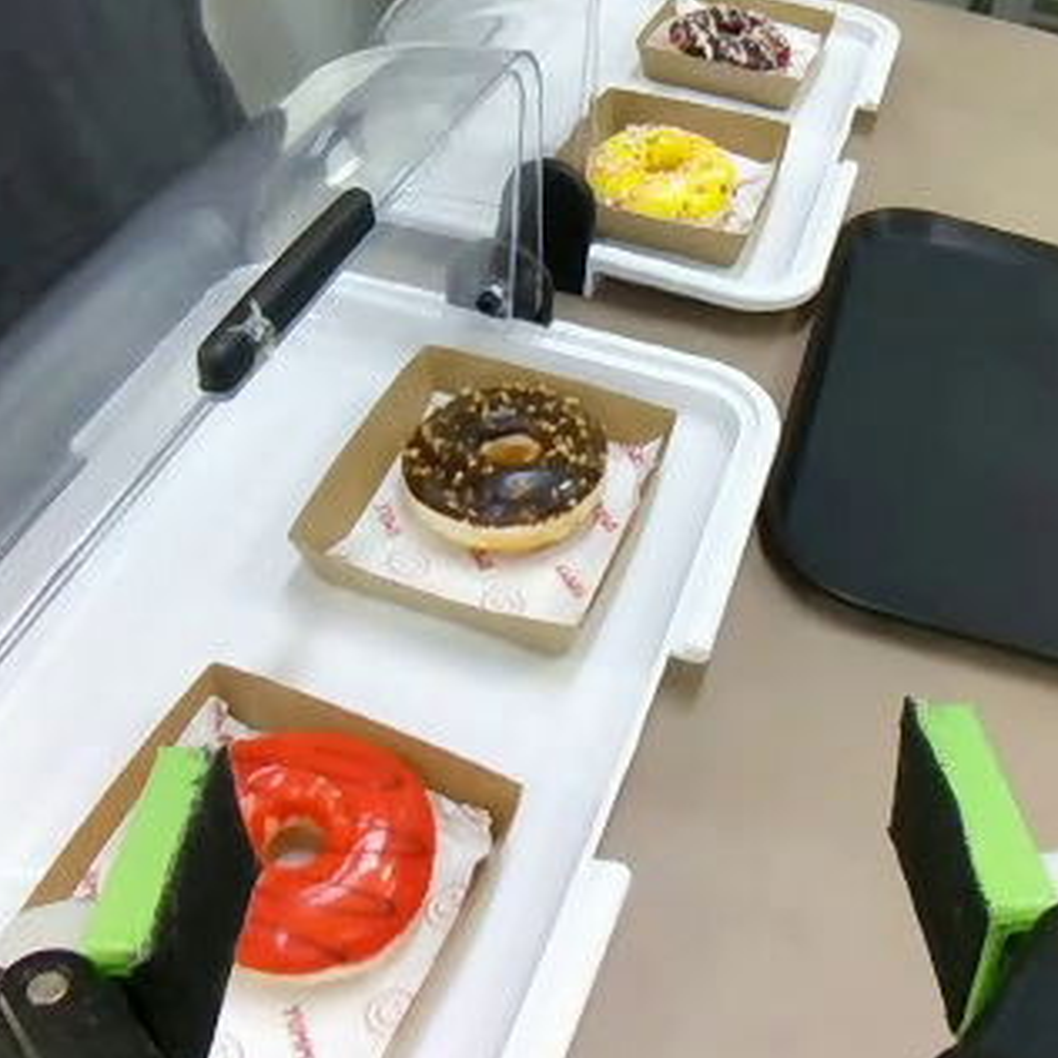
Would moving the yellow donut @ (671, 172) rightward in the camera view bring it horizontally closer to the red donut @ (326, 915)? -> no
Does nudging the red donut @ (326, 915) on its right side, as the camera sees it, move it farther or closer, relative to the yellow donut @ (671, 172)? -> farther
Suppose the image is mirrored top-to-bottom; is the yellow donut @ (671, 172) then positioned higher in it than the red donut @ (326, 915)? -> no
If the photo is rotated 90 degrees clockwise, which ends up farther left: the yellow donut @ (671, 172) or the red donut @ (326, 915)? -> the red donut
